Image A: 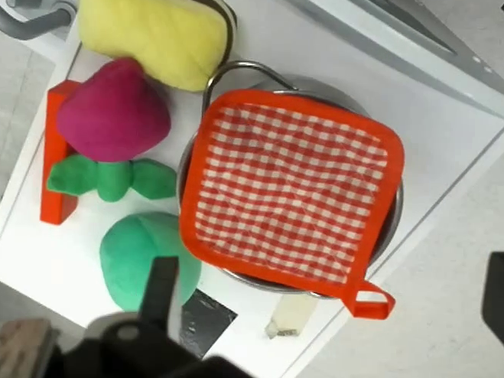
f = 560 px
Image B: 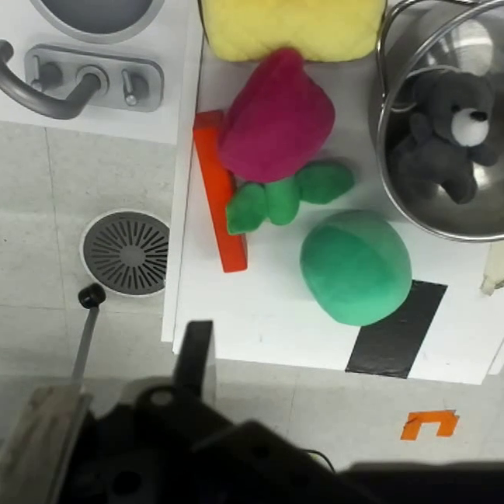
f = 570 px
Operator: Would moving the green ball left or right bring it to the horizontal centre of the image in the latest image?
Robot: left
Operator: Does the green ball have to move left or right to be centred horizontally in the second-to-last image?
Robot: right
